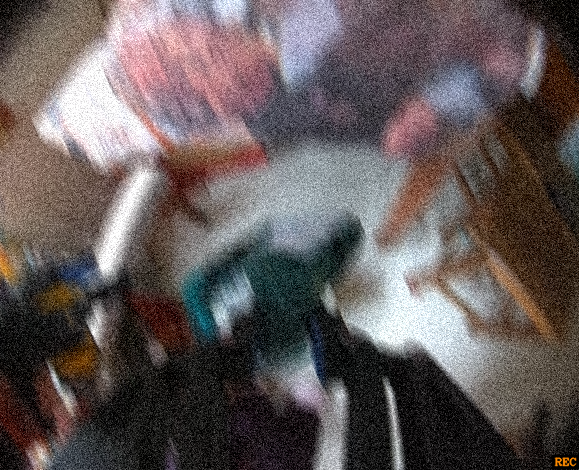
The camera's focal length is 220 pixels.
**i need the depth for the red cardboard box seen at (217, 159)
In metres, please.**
0.805 m, roughly.

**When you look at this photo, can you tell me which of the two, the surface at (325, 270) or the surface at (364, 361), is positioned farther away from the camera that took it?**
Probably the surface at (325, 270).

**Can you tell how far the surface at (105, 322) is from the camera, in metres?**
I'd estimate 0.128 m.

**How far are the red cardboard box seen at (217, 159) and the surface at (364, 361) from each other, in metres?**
approx 0.870 m

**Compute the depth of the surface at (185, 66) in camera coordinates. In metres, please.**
I'd say 0.142 m.

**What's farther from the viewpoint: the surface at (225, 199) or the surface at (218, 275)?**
The surface at (225, 199), by depth.

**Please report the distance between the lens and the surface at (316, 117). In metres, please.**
Its depth is about 0.192 m.

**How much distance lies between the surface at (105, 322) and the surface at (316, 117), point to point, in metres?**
Around 0.264 m.

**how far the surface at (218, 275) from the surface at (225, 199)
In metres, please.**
I get 0.792 m.

